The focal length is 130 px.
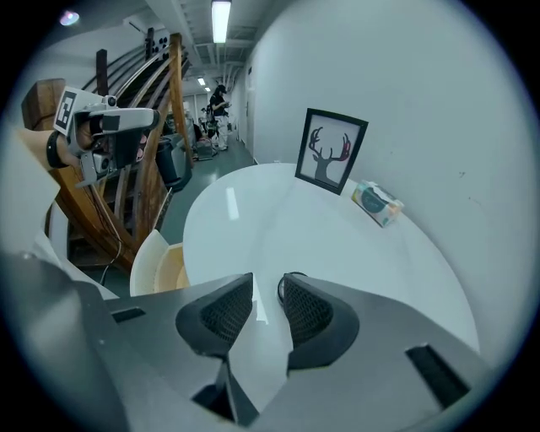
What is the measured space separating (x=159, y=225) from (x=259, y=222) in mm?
1384

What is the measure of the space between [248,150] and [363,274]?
3.25m

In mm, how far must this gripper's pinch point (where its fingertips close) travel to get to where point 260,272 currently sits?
79

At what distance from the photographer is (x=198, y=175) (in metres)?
1.96

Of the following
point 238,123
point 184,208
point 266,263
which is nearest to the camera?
point 266,263

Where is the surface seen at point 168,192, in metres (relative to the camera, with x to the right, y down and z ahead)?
(-1.316, -0.264, 1.373)

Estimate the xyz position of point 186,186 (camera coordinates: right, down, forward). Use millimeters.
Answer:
(-1243, -393, 1679)

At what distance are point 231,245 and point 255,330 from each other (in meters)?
0.13

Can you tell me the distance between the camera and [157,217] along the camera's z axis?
3.486 ft

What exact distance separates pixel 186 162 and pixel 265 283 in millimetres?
2149

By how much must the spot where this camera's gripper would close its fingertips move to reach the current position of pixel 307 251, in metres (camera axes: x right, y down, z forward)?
(0.072, 0.012, 0.102)

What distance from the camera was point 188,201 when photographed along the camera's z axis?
4.756ft

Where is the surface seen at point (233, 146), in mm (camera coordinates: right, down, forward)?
(-1041, -1894, 3276)

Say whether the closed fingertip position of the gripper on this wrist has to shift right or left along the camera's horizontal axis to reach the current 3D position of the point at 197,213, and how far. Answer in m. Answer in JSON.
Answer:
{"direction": "left", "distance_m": 0.151}

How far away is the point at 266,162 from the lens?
1.72m

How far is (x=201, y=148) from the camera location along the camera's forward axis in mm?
2293

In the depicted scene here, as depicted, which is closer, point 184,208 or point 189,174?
point 184,208

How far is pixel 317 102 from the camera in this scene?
58.5 cm

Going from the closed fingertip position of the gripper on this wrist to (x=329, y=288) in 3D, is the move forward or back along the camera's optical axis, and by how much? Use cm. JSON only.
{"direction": "back", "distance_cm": 3.2}

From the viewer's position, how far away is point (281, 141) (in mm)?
1155

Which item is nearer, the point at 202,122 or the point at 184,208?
the point at 184,208

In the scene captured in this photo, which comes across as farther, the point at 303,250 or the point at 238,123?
the point at 238,123

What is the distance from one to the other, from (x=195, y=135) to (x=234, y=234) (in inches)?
130.35

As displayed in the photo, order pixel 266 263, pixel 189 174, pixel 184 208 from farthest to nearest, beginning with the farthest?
pixel 189 174
pixel 184 208
pixel 266 263

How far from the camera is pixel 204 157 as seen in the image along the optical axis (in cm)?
242.3

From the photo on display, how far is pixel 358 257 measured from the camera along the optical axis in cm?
19.8

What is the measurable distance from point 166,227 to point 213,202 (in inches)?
50.54
